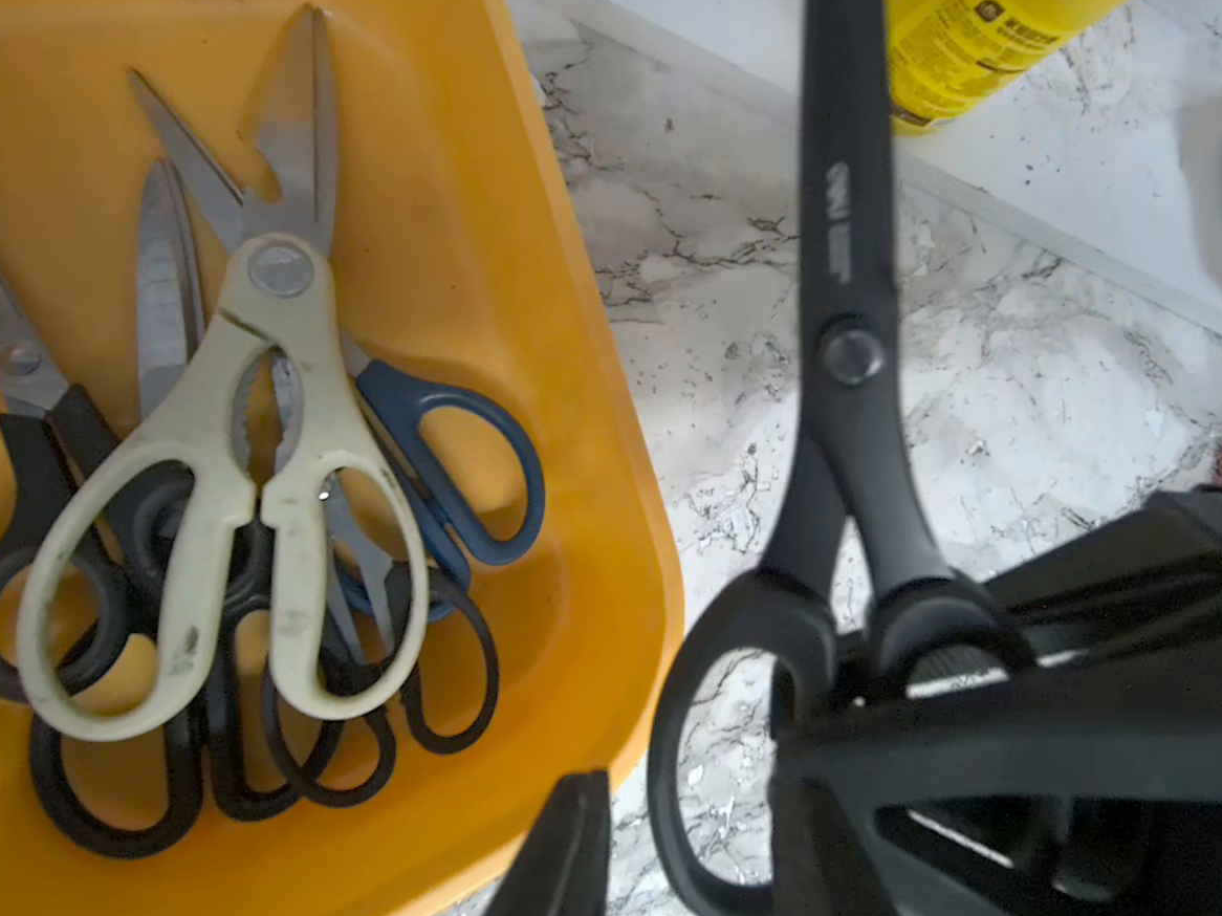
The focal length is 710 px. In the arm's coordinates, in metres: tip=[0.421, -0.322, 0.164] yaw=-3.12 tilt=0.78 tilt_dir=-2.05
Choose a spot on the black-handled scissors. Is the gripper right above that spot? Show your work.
Black-handled scissors: at (850, 461)
Spot straight below the gripper: (504, 676)
Gap right in the picture ~ 0.022 m
Gap up in the picture ~ 0.045 m
Picture right, in the arm's axes = (cos(yaw), sin(yaw)) = (cos(-3.12), sin(-3.12)) = (-1.000, -0.022)
Picture up, in the arm's axes = (-sin(yaw), cos(yaw)) = (0.022, -1.000)
Move = gap right * picture right + gap up * picture up = 0.022 * (-1.000, -0.022) + 0.045 * (0.022, -1.000) = (-0.021, -0.045) m
Target = tip + move = (0.421, -0.322) + (-0.021, -0.045) = (0.400, -0.367) m
Distance to move = sqrt((-0.021)**2 + (-0.045)**2) = 0.050 m
Lined up (within 0.02 m)? 0.050 >= 0.02, so no
